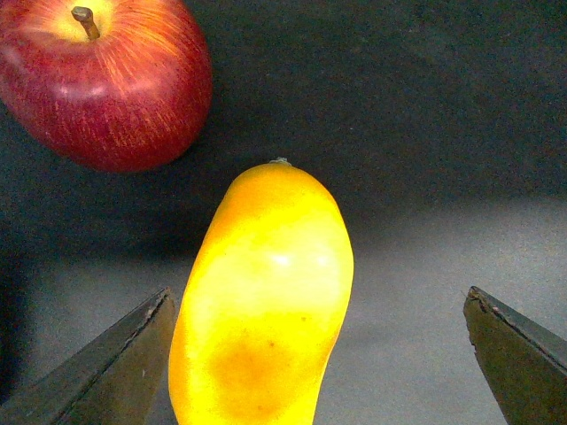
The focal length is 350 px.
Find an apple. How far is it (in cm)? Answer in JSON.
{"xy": [107, 80], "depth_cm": 11.2}
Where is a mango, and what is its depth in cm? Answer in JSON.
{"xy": [267, 302], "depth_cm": 10.8}
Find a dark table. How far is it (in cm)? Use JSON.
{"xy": [443, 133], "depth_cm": 19.4}
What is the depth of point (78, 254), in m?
0.16
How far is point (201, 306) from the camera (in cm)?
10.9
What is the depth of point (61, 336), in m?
0.15
